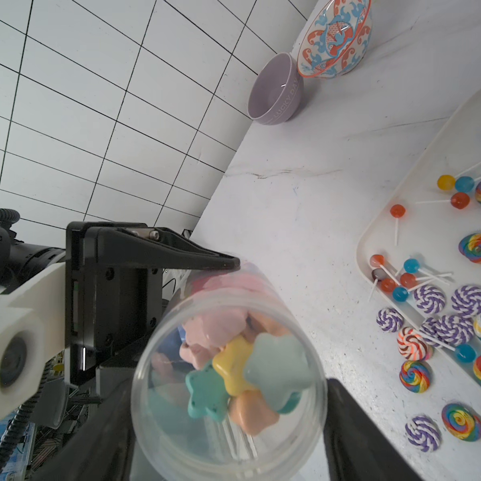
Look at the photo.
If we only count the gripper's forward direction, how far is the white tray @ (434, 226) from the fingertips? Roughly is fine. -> 19 cm
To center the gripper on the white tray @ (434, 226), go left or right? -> Right
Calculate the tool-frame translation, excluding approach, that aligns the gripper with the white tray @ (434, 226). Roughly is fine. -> Right 21 cm / down 2 cm
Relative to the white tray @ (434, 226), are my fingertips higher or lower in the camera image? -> Lower
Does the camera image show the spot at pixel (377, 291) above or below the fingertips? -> Above
